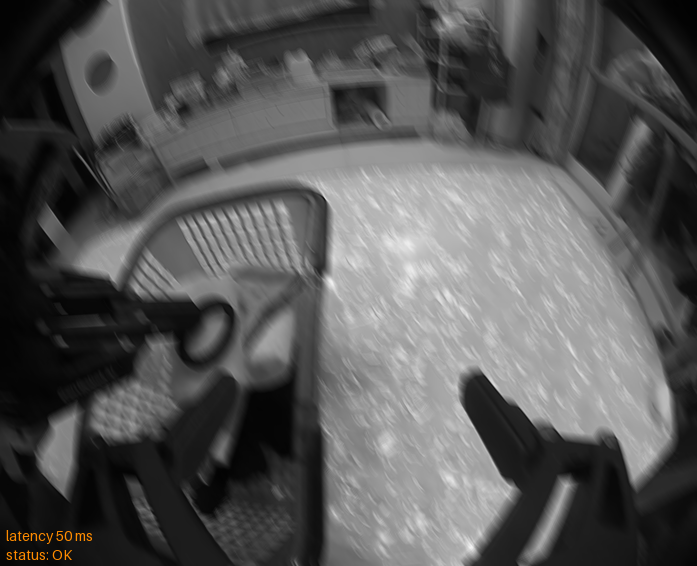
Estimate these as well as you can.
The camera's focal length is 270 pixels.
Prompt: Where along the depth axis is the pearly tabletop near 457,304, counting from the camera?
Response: Looking through the camera, the pearly tabletop near 457,304 is about 10.9in away.

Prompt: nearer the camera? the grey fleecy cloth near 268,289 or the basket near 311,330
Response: Looking at the grey fleecy cloth near 268,289 and the basket near 311,330, what sits nearer the lens is the basket.

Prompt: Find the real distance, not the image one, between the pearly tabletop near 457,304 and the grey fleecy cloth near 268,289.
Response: Measured point to point, the pearly tabletop near 457,304 and the grey fleecy cloth near 268,289 are 7.7in apart.

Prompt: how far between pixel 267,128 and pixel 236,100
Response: Between pixel 267,128 and pixel 236,100, the distance is 10.3in.

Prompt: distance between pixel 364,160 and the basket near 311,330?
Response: The straight-line distance between pixel 364,160 and the basket near 311,330 is 53.1in.

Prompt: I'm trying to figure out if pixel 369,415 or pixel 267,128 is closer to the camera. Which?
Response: Between pixel 369,415 and pixel 267,128, the lens is nearest to pixel 369,415.

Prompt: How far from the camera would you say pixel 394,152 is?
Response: The distance between the camera and pixel 394,152 comes out to 51.1in.

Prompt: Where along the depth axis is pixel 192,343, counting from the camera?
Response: As far as I can tell, pixel 192,343 is 5.7in from the camera.

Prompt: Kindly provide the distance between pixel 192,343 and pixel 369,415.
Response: The real-world distance between pixel 192,343 and pixel 369,415 is approximately 6.3in.

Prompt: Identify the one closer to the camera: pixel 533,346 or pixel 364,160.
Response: Of pixel 533,346 and pixel 364,160, the lower depth value goes to pixel 533,346.

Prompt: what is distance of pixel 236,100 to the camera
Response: Along the camera's viewing axis, pixel 236,100 is 41.7in out.

